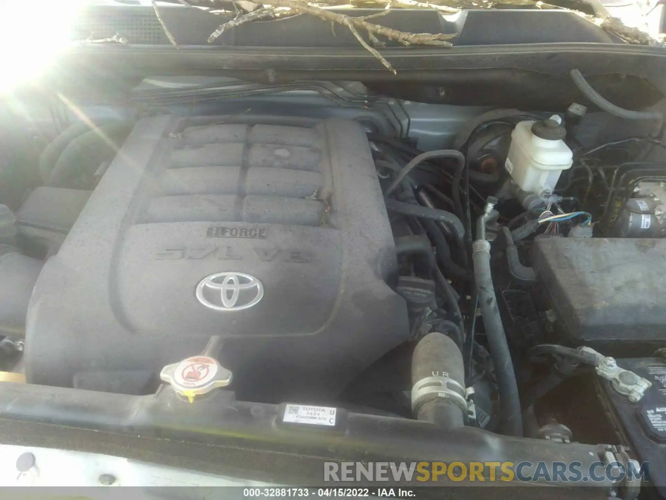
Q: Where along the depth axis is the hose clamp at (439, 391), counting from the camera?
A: Roughly 75.6 cm from the viewpoint.
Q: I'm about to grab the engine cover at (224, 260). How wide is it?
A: My estimate is 49.4 cm.
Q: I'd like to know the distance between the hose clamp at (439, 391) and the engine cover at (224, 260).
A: 33.7 cm
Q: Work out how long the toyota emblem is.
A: My estimate is 8.7 cm.
